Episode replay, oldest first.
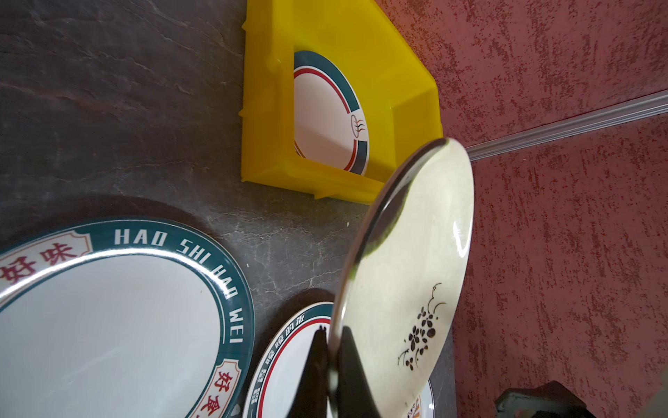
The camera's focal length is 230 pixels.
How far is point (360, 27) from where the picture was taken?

approx. 333 mm

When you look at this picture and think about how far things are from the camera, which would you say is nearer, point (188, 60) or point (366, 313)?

point (366, 313)

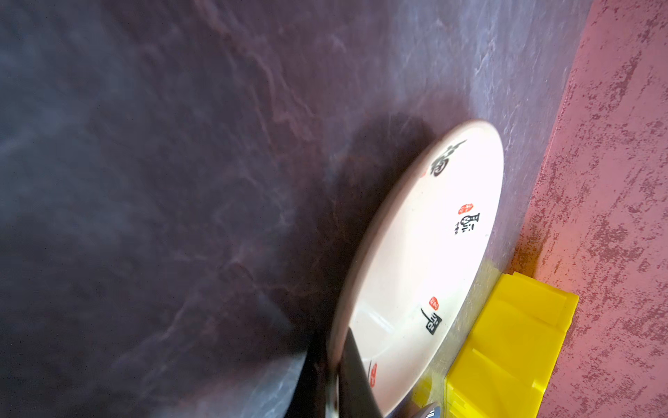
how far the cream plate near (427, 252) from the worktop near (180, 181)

approx. 134 mm

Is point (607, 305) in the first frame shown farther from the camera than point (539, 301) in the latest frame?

yes

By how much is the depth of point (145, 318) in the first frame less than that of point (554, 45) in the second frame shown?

35 mm

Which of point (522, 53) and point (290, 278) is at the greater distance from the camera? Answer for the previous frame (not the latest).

point (522, 53)

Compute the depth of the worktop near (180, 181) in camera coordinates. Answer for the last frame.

approx. 49 mm

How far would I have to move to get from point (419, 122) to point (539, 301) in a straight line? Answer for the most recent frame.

approx. 442 mm

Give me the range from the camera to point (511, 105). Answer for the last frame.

approx. 179 mm

